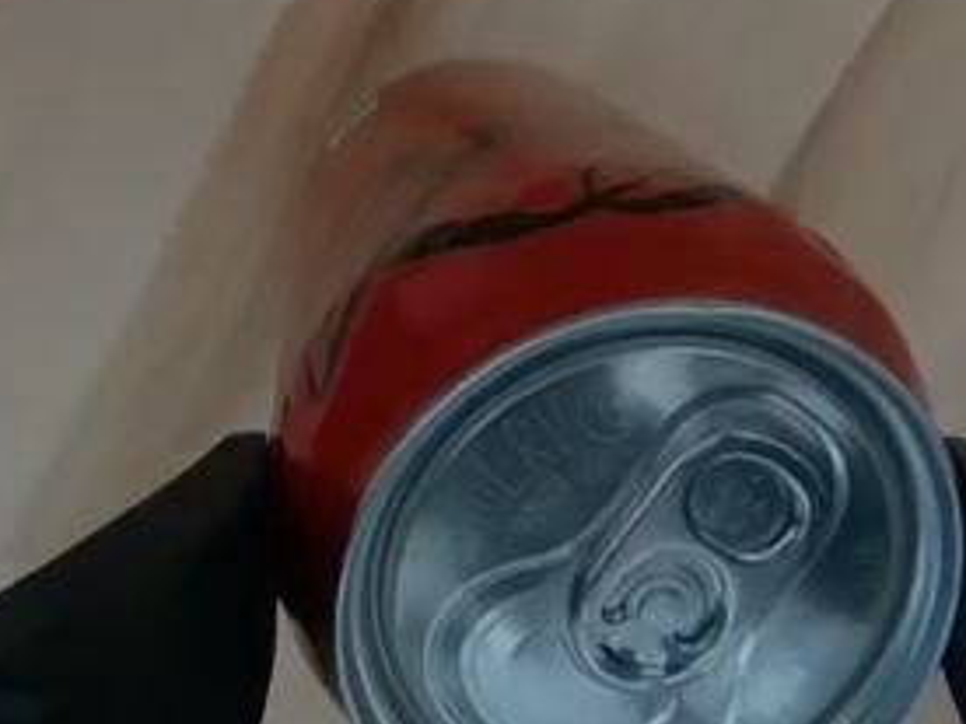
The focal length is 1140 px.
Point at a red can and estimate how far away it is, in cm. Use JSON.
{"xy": [607, 438], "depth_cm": 8.6}
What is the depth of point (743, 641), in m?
0.093
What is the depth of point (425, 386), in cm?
8.3
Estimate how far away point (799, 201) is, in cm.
21.8
